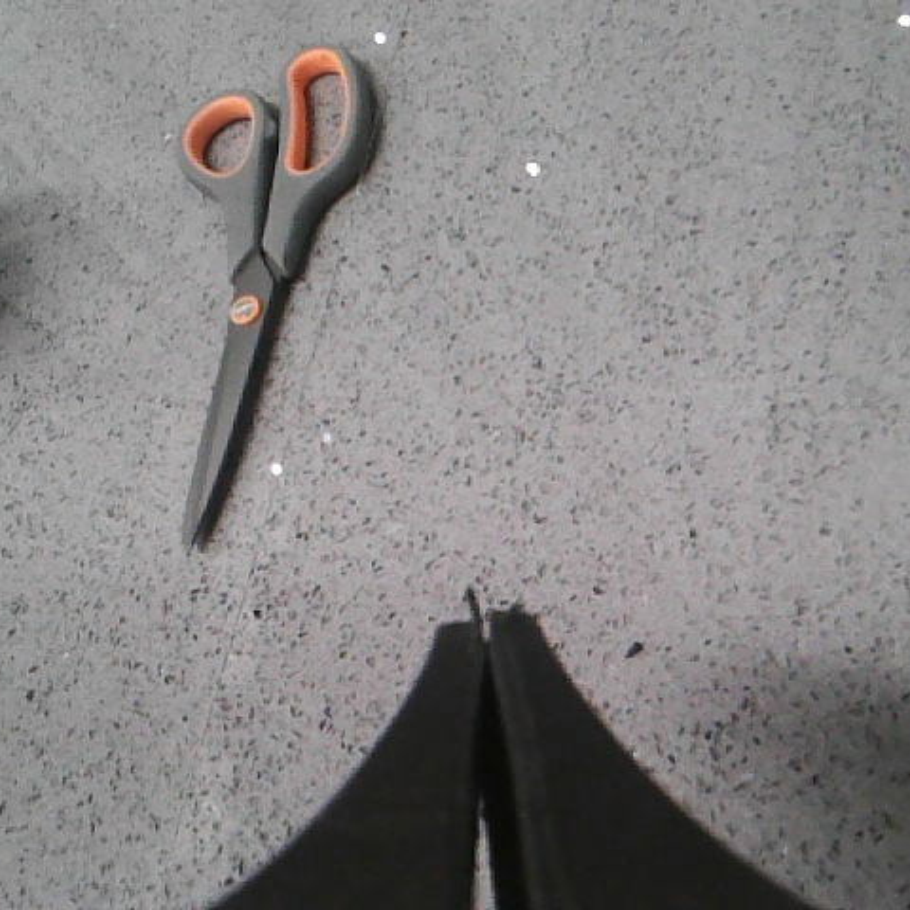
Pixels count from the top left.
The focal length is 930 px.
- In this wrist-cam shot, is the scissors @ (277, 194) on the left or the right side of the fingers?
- Left, no doubt.
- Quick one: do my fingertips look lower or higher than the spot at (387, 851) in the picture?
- The fingertips are higher in the picture.
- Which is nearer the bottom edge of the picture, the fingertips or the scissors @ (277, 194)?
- The fingertips are nearer the bottom of the picture than the scissors @ (277, 194).
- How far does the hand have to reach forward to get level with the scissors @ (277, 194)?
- 23.3 cm forward.
